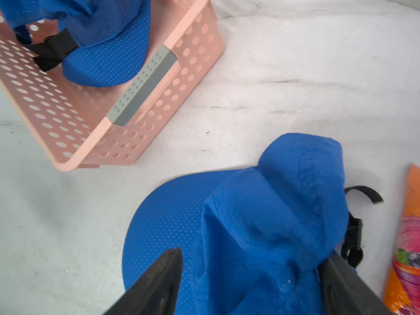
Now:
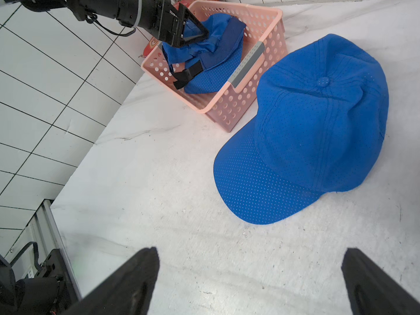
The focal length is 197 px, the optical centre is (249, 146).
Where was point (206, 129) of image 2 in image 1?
hidden
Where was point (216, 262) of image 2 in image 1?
out of view
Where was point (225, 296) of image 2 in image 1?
out of view
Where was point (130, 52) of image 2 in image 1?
out of view
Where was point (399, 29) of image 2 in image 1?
[376, 62]
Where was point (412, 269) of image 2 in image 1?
out of view
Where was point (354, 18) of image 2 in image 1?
[324, 16]
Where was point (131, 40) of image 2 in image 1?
out of view
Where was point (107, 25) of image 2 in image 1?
out of view
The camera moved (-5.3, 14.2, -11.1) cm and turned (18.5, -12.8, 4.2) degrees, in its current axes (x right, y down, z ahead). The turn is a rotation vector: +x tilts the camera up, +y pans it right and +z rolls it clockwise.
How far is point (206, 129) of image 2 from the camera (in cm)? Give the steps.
Same point in image 1: hidden, so can't triangulate
Depth ≈ 41.0 cm
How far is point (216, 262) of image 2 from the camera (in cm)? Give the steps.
Same point in image 1: out of view, so can't triangulate
Depth ≈ 28.8 cm
